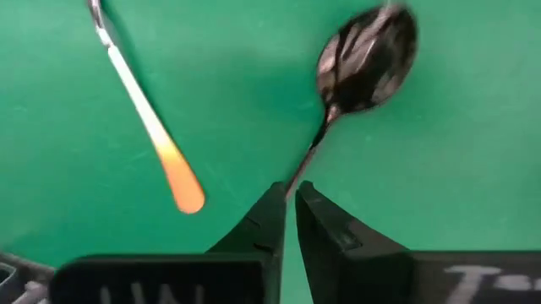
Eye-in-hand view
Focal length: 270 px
offset to the spoon at (x=364, y=51), gripper frame: right: 36 millimeters, then up: 55 millimeters, then forward: 47 millimeters
